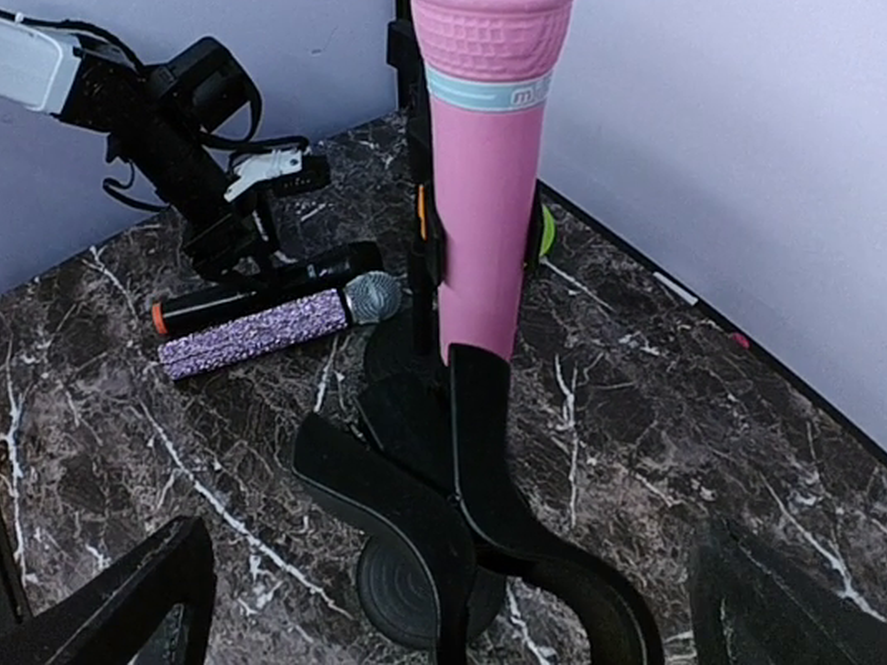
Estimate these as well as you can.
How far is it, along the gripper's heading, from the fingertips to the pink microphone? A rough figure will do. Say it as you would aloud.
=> nine centimetres
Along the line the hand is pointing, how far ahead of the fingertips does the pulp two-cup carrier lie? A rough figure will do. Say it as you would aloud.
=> not in the image
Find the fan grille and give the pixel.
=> not in view
